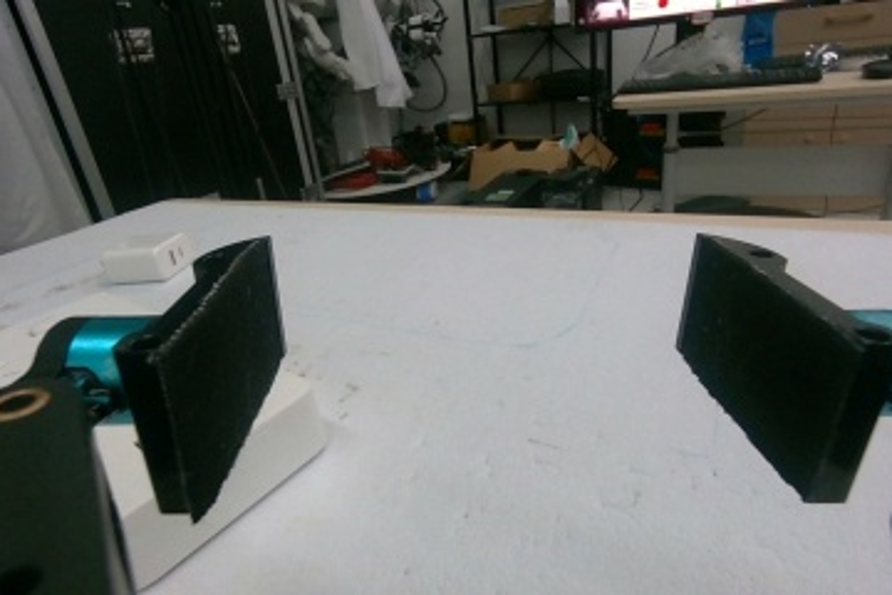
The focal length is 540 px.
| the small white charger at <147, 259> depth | 16.5 inches |
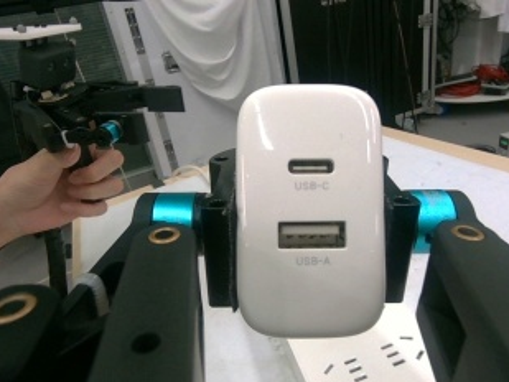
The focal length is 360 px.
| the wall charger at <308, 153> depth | 3.4 inches |
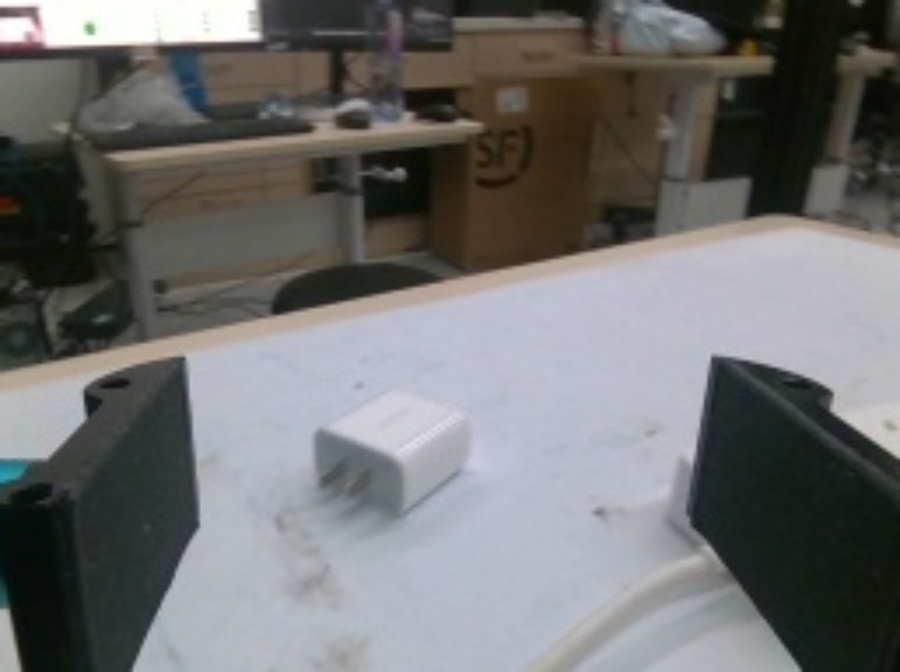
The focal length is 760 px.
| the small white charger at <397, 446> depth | 11.8 inches |
